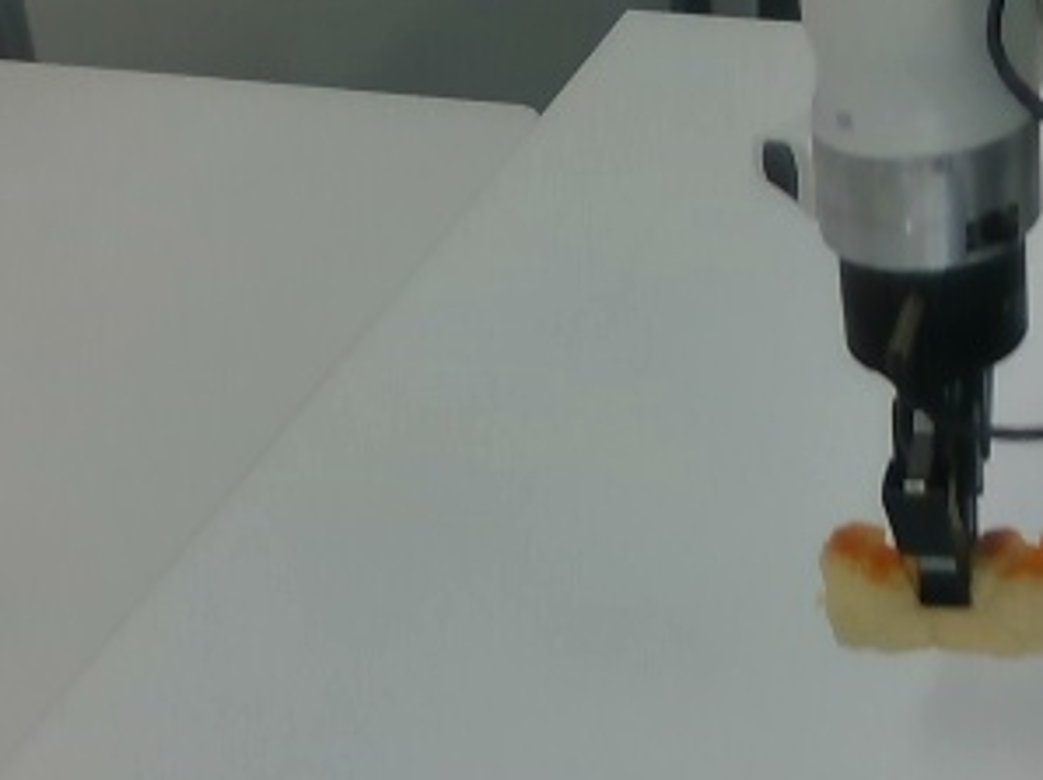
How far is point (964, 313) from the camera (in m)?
0.844
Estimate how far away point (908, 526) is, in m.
0.892
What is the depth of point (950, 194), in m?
0.807
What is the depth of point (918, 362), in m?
0.859
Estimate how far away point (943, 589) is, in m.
0.942
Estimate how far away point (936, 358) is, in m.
0.857
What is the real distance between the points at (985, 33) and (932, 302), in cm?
11.2
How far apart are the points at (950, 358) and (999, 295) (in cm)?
3.1
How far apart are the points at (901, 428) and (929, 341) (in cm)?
4.1
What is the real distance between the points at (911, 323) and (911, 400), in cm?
3.6
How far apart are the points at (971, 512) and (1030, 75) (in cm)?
21.8
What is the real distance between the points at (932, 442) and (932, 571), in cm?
8.1
